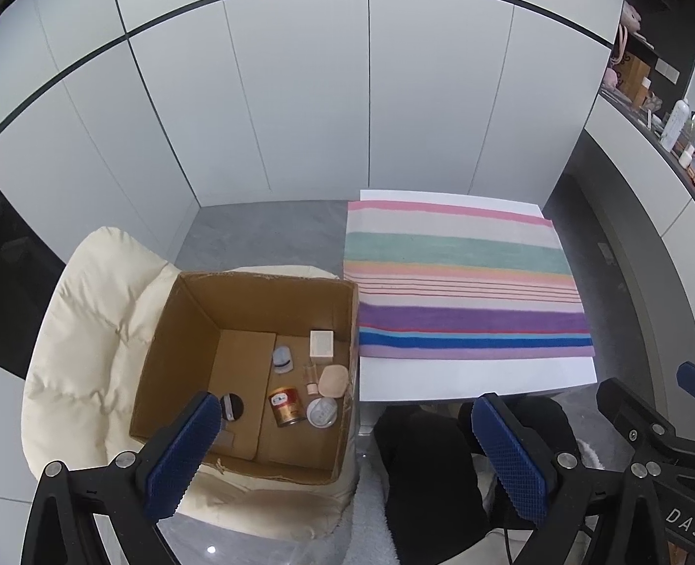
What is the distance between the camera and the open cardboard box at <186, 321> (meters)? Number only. 0.44
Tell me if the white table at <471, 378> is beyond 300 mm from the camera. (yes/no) yes
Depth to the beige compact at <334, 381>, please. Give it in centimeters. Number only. 53
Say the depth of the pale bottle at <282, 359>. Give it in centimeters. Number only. 57
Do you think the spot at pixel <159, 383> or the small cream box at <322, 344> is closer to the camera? spot at pixel <159, 383>
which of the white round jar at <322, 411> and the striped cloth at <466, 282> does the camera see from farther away striped cloth
